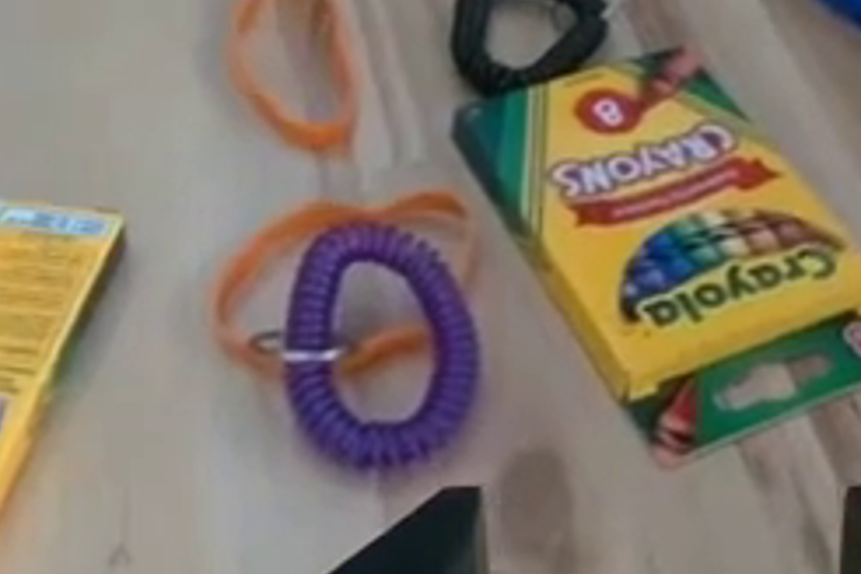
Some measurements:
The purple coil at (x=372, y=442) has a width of 0.041 m.
